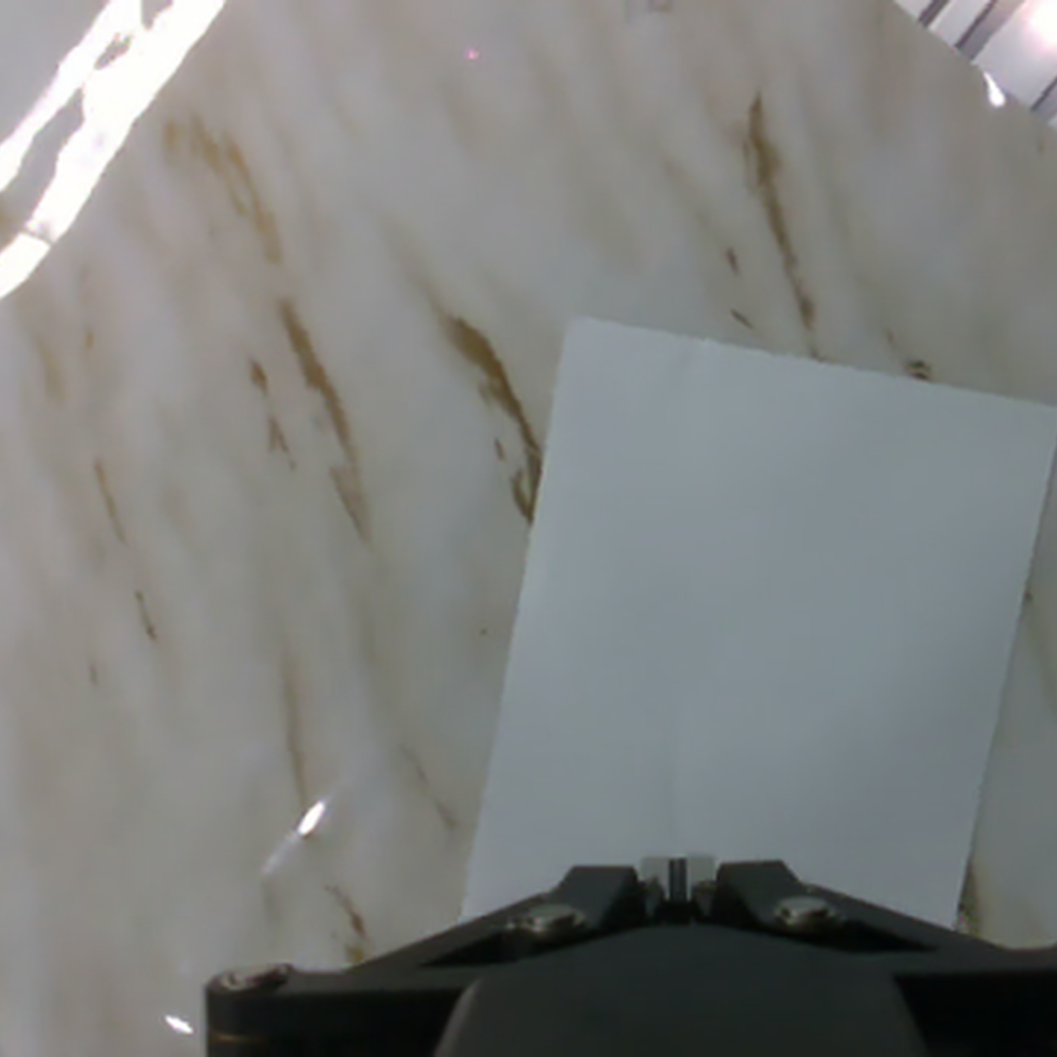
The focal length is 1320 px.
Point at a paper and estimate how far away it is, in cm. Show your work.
Location: (782, 538)
Edges: (517, 615), (999, 704)
Size in pixels = √((999 - 517)² + (704 - 615)²) = 490 px
Real size ≈ 20.8 cm
Depth = focal length · real size / size in pixels = 1320 · 20.8 / 490 = 56.0 cm
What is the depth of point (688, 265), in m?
0.552
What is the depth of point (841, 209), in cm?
54.5
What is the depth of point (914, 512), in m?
0.552
